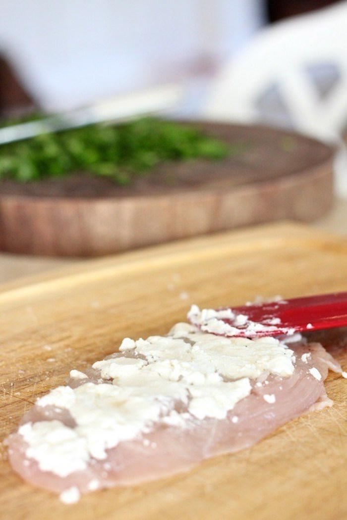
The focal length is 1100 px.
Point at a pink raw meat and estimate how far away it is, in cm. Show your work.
Location: (188, 439)
Edges: (24, 478), (339, 371)
Span in pixels = √((339 − 24)² + (478 − 371)²) = 333 px
Physical span ≈ 14.9 cm
Depth = focal length × physical span / span in pixels = 1100 × 14.9 / 333 = 49.2 cm
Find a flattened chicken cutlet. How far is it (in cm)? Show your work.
Location: (166, 409)
Edges: (10, 456), (333, 359)
Span in pixels = √((333 − 10)² + (456 − 359)²) = 337 px
Physical span ≈ 15.5 cm
Depth = focal length × physical span / span in pixels = 1100 × 15.5 / 337 = 50.6 cm
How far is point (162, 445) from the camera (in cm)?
48.8
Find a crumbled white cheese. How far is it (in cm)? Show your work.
Location: (152, 392)
Edges: (27, 442), (279, 342)
Span in pixels = √((279 − 27)² + (442 − 342)²) = 271 px
Physical span ≈ 12.6 cm
Depth = focal length × physical span / span in pixels = 1100 × 12.6 / 271 = 51.1 cm
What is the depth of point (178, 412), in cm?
50.4
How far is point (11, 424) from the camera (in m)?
0.520
